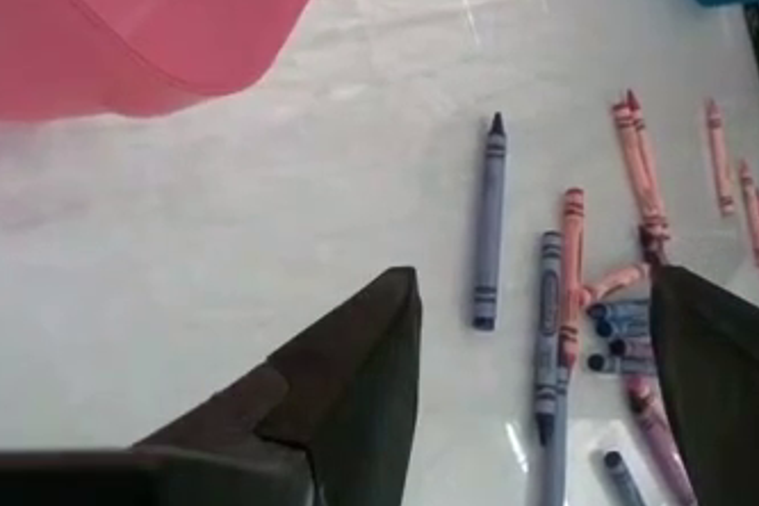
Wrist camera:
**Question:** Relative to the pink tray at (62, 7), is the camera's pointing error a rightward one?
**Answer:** yes

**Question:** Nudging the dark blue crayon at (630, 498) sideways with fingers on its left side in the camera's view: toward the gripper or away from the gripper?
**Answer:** away from the gripper

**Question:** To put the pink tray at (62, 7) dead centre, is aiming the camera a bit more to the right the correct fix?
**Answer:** no

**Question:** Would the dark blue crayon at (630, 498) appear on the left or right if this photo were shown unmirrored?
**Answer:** right

